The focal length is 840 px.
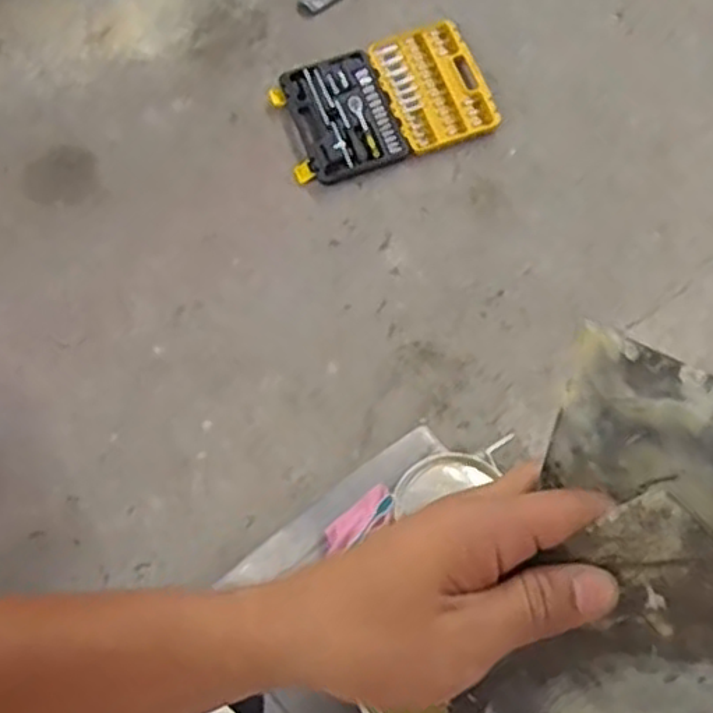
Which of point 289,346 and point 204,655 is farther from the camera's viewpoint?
point 289,346

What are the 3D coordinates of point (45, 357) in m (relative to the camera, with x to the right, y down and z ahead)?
(-0.605, 0.003, 1.633)

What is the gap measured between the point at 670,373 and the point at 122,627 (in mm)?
223

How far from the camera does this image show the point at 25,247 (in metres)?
1.696

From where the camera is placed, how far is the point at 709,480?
30.4 centimetres

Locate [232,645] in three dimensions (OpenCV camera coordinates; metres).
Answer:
(-0.044, 0.103, 0.300)

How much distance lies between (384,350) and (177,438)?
1.377 ft

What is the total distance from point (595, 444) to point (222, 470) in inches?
52.00

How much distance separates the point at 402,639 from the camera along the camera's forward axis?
0.279 metres

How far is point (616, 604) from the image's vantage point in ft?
0.968

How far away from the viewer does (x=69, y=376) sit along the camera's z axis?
5.291ft

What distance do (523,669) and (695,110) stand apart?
174.5 centimetres

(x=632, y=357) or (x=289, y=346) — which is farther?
(x=289, y=346)

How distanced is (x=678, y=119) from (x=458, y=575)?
1.736 metres

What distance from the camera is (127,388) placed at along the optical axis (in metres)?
1.601

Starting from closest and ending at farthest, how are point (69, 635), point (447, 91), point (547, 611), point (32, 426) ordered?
point (547, 611), point (69, 635), point (32, 426), point (447, 91)

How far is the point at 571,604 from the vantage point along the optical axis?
0.949 ft

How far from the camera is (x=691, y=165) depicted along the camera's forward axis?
5.726 feet

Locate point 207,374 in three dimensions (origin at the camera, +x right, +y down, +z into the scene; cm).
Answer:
(-28.2, 3.4, 158.7)

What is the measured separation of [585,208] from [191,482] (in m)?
0.952

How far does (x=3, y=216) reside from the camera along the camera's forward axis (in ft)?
5.565

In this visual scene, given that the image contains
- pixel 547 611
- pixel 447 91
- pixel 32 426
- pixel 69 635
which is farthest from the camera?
pixel 447 91
